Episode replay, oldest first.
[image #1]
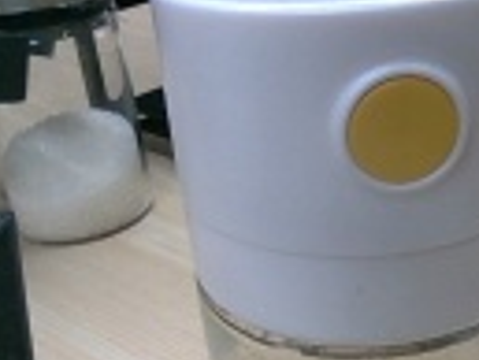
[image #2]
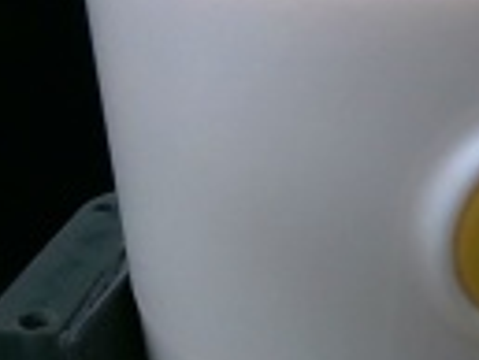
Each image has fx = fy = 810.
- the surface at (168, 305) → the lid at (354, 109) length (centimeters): 3
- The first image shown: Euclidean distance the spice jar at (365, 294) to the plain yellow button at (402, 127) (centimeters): 3
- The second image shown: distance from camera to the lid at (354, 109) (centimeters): 5
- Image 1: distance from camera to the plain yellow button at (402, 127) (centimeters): 11
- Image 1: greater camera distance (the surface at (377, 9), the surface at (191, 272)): surface at (191, 272)
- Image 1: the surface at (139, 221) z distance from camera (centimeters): 36
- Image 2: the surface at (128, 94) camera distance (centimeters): 7
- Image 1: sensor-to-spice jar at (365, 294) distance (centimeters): 13
